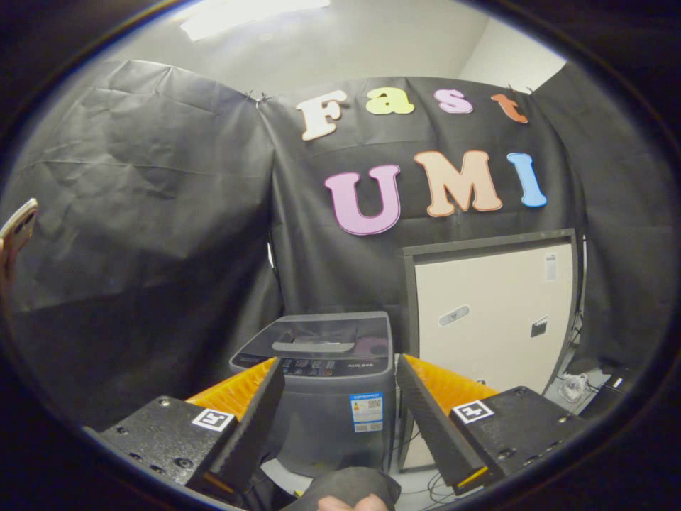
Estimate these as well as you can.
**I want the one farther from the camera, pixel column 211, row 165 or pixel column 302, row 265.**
Looks like pixel column 302, row 265.

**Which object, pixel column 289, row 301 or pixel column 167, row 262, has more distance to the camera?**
Pixel column 289, row 301 is deeper.

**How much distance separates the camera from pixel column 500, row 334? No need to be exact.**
About 10 inches.

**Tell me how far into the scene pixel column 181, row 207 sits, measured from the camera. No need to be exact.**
Around 19 inches.

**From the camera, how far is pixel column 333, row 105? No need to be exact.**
30 inches, roughly.

